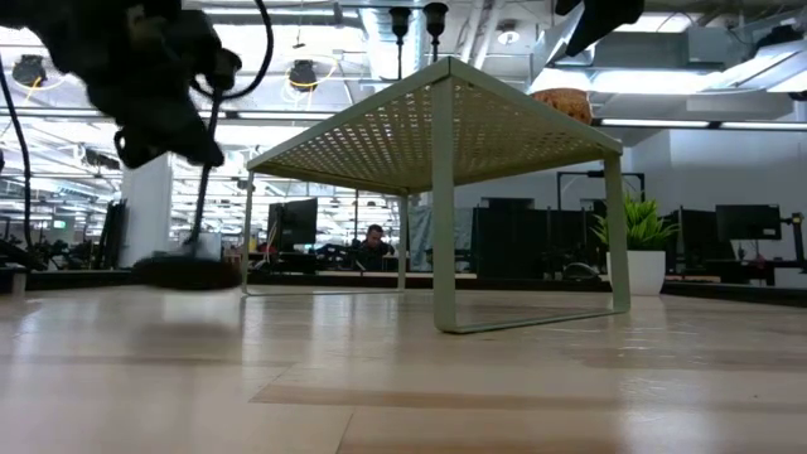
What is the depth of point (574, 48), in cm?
44.8
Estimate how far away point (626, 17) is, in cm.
44.1
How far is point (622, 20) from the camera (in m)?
0.443
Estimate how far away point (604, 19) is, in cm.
44.1
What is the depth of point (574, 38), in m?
0.450
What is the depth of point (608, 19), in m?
0.440
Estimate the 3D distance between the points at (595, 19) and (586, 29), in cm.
1.4
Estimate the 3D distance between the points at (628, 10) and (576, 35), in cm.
5.4
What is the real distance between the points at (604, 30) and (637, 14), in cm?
4.9
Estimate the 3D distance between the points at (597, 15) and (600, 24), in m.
0.012
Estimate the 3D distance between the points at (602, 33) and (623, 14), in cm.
2.6
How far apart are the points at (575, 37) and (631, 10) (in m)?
0.059
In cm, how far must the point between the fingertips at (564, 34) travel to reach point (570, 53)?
3.9
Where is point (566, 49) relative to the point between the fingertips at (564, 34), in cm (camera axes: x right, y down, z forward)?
1.6, 0.0, 3.5
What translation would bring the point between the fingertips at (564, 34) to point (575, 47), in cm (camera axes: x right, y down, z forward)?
2.5, -0.1, 3.1
